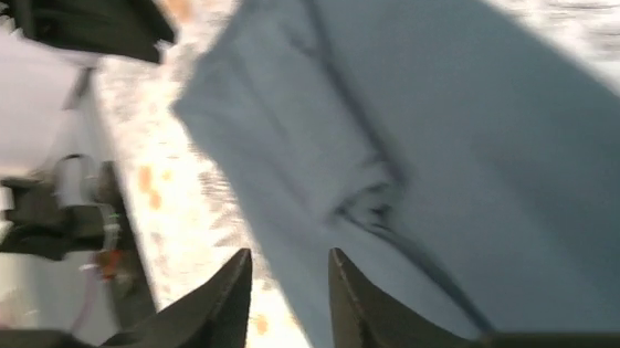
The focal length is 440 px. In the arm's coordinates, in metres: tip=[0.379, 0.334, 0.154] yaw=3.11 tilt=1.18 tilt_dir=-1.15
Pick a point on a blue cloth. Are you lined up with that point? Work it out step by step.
Blue cloth: at (437, 153)
Where the gripper would land if lowered straight down: (470, 254)
Error right in the image ≈ -0.016 m
Error up in the image ≈ 0.060 m
Image right, in the arm's axes = (cos(yaw), sin(yaw)) = (cos(3.11), sin(3.11)) = (-1.000, 0.032)
Image up, in the arm's axes = (-sin(yaw), cos(yaw)) = (-0.032, -1.000)
Move = error right × image right + error up × image up = -0.016 × (-1.000, 0.032) + 0.060 × (-0.032, -1.000) = (0.014, -0.061) m
New position = tip + move = (0.379, 0.334) + (0.014, -0.061) = (0.393, 0.273) m
Length of the move = √(0.014² + (-0.061)²) = 0.063 m
Lined up (within 0.02 m)? 0.063 ≥ 0.02, so no
